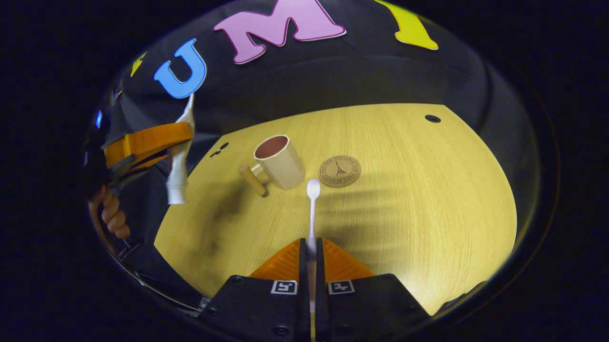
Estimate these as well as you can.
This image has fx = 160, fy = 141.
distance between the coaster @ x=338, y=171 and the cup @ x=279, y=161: 4.9 inches.
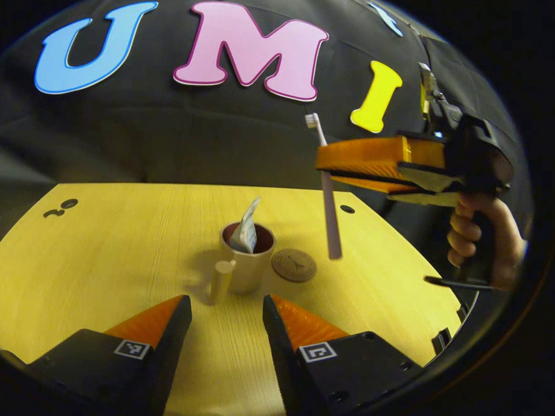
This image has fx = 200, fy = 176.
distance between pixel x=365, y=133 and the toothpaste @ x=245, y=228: 22.5 inches.
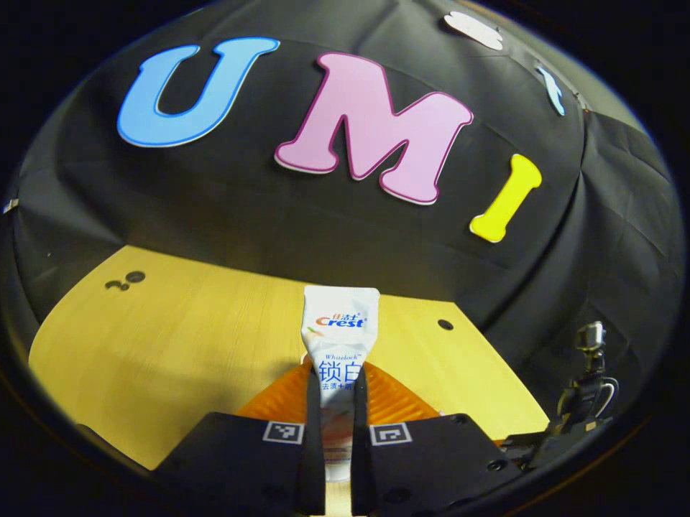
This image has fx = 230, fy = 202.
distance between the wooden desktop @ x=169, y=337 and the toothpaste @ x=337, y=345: 13.9 inches.
